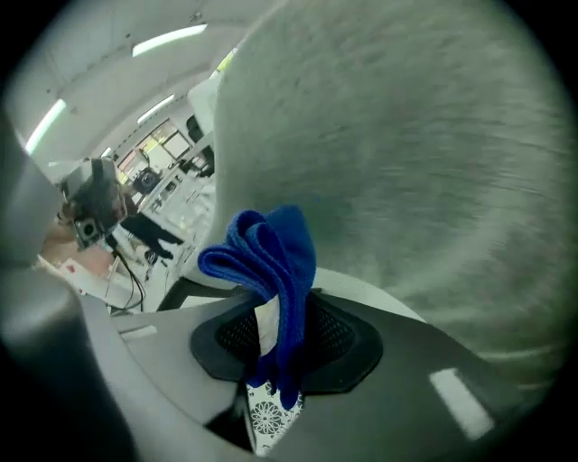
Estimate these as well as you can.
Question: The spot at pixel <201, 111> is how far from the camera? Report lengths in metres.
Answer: Around 0.265 metres.

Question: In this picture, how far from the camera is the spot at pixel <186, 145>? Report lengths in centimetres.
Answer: Its depth is about 426.4 centimetres.

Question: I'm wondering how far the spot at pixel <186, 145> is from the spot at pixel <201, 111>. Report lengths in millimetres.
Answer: About 6337 millimetres apart.

